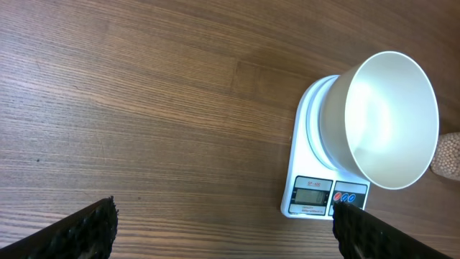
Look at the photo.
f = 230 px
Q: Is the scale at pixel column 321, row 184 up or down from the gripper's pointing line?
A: down
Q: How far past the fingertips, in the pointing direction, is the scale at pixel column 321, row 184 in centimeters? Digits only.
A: 19.8
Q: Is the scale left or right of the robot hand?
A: right
